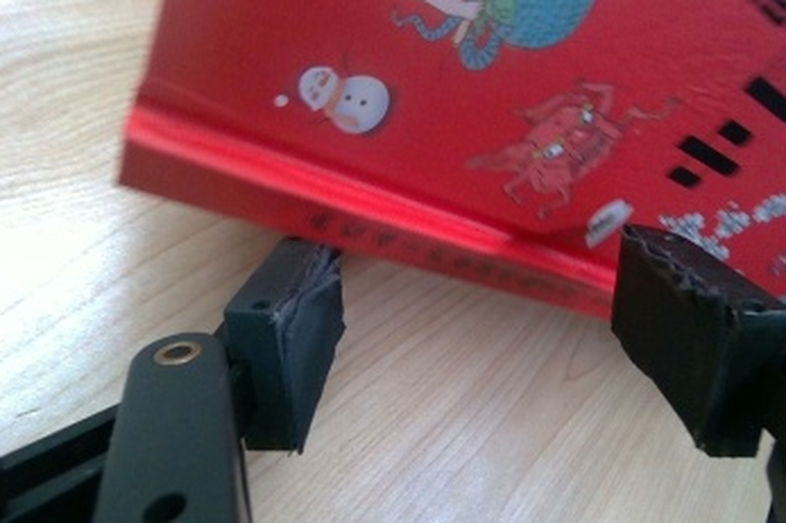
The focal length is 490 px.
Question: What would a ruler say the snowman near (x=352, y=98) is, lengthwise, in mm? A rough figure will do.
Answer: Best guess, 18 mm.

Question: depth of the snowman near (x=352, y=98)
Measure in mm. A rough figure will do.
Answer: It's 101 mm away.

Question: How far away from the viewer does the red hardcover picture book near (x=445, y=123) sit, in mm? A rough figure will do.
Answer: 106 mm or so.

